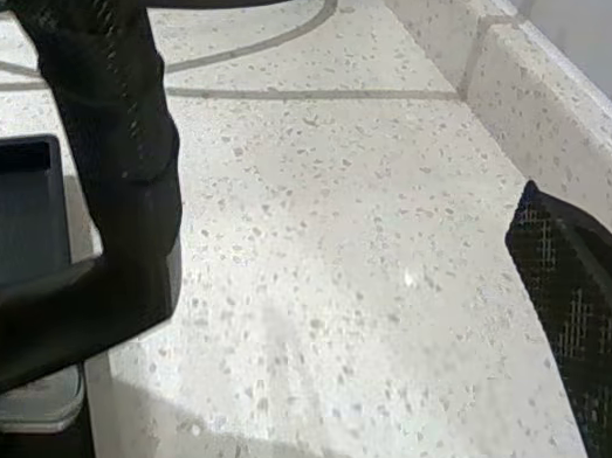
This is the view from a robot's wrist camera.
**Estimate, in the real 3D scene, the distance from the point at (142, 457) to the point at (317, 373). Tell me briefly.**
About 67 millimetres apart.

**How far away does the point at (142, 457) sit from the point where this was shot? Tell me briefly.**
Around 224 millimetres.

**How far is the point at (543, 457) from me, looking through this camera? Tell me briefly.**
249 millimetres.

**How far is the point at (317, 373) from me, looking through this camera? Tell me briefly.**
Depth: 258 millimetres.

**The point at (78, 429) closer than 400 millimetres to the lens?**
yes

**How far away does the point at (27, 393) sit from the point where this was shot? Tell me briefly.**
Roughly 199 millimetres from the viewpoint.

